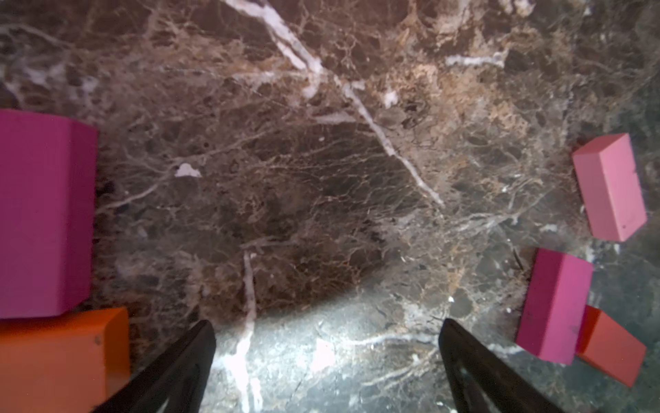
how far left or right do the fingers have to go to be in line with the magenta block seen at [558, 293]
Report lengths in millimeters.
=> Right 138 millimeters
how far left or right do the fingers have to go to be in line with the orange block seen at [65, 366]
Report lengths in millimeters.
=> Left 85 millimeters
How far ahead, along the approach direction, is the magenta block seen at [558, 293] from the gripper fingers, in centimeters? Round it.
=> ~4 centimeters
